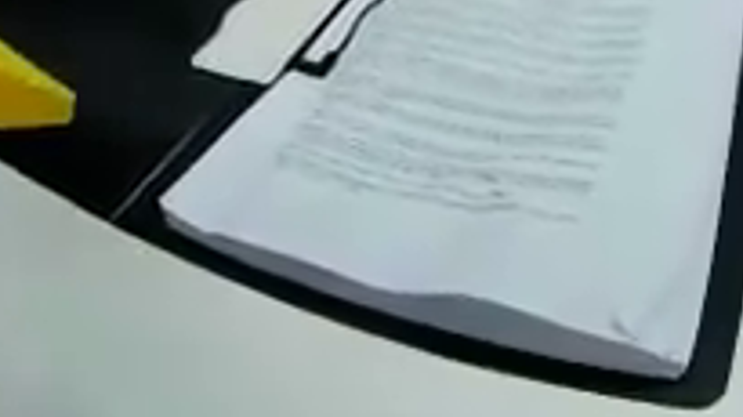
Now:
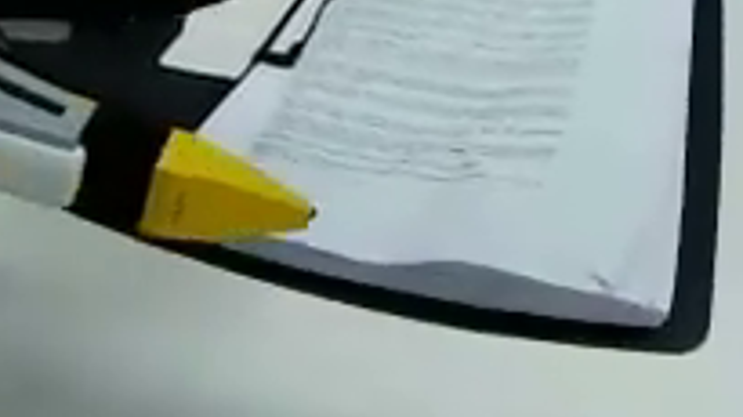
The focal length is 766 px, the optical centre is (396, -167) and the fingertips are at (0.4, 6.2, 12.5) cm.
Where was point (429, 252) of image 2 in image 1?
[449, 283]
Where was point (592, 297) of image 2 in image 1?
[611, 344]
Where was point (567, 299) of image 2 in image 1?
[585, 344]
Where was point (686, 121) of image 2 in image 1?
[727, 160]
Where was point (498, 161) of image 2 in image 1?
[530, 191]
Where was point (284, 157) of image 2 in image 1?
[308, 172]
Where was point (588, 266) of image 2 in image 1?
[611, 312]
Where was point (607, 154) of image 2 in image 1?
[644, 191]
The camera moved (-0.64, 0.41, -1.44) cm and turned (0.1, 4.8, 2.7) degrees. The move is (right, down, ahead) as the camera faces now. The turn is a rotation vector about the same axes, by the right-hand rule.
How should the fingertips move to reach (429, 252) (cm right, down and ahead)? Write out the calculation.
Same point in image 1: (449, 283)
Lens distortion: too large to triangulate
Estimated depth ≈ 25.1 cm
Right of the camera ≈ 1.2 cm
Down from the camera ≈ 15.3 cm
From the fingertips = (right, down, depth) - fingertips = (1.2, 15.3, 25.1) - (0.4, 6.2, 12.5) = (0.8, 9.1, 12.6) cm
Between the fingers? no
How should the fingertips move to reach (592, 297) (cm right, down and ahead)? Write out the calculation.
Same point in image 1: (611, 344)
Lens distortion: too large to triangulate
Estimated depth ≈ 22.1 cm
Right of the camera ≈ 6.7 cm
Down from the camera ≈ 15.8 cm
From the fingertips = (right, down, depth) - fingertips = (6.7, 15.8, 22.1) - (0.4, 6.2, 12.5) = (6.3, 9.6, 9.6) cm
Between the fingers? no
